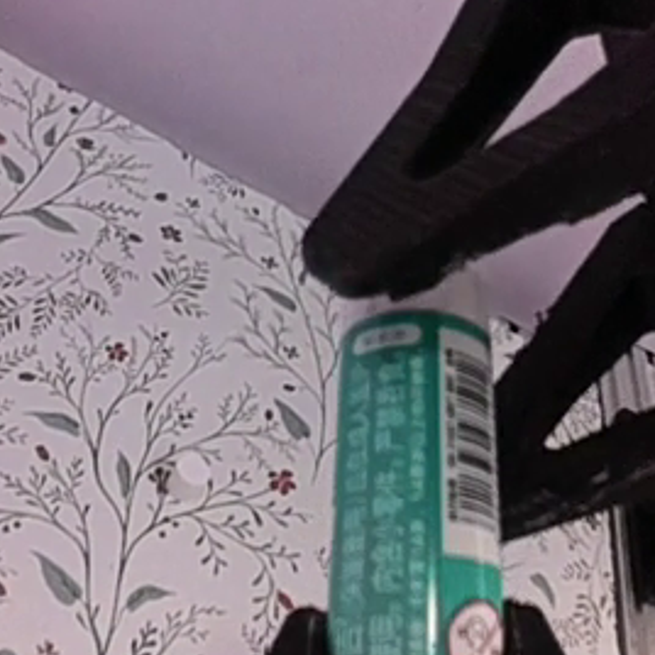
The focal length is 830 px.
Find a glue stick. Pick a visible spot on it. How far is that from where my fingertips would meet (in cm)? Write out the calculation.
Where the fingertips would meet: at (412, 638), depth: about 9.4 cm
Glue stick: at (419, 534), depth: about 8.2 cm
Forward = object depth - fingertip depth = 8.2 - 9.4 = -1.2 cm
Right of the fingertips: about 0.1 cm
Down from the fingertips: about -1.9 cm
Total distance = sqrt(forward^2 + right^2 + down^2) = sqrt((-1.2)^2 + 0.1^2 + (-1.9)^2) = 2.2 cm
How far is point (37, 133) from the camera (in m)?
0.588
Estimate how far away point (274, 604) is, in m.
0.409
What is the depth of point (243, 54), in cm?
69.4
